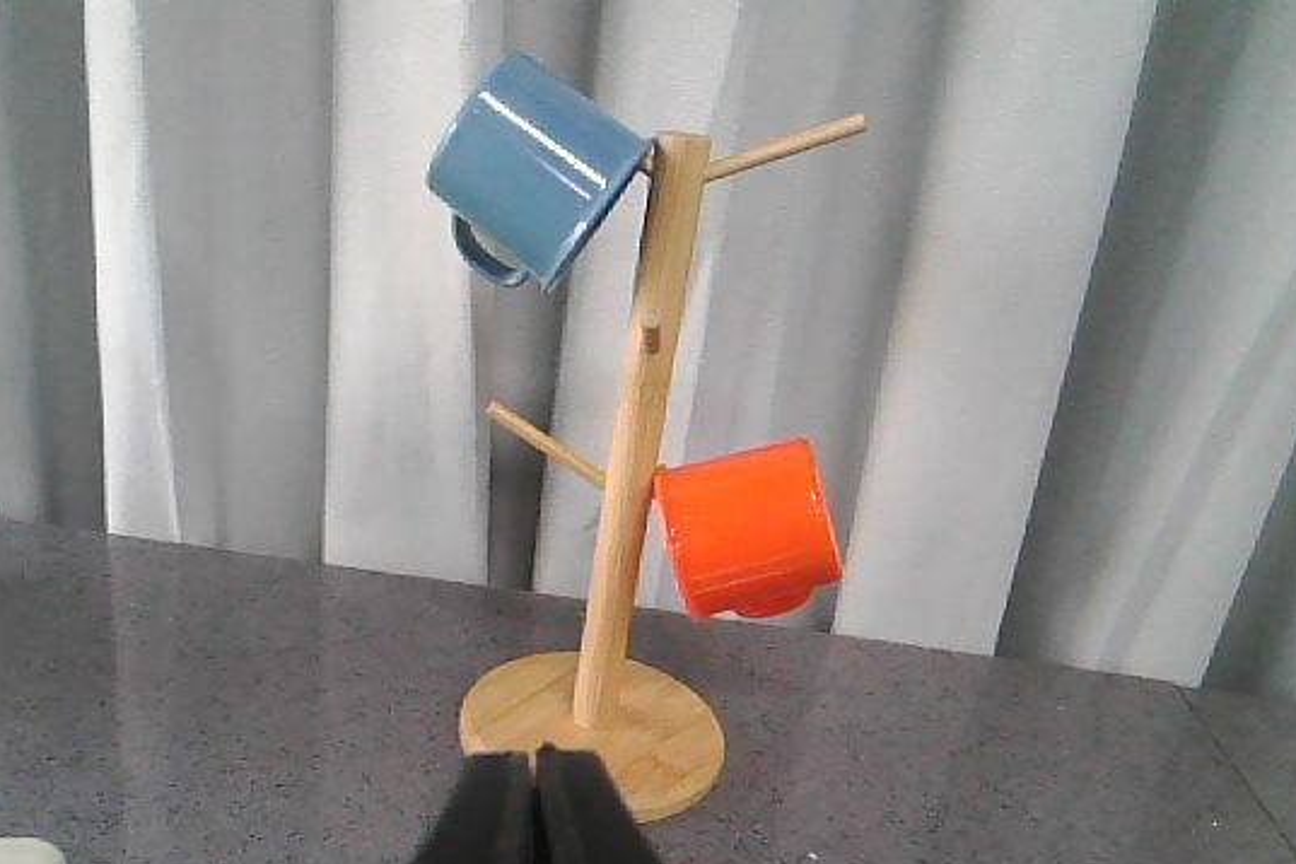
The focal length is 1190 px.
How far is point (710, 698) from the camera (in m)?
0.633
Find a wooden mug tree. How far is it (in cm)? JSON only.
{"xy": [592, 698], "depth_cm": 57.3}
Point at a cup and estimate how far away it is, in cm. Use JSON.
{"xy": [532, 162], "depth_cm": 44.9}
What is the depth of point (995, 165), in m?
0.579
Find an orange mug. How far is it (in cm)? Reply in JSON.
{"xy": [746, 520], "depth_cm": 50.1}
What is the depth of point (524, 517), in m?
0.725
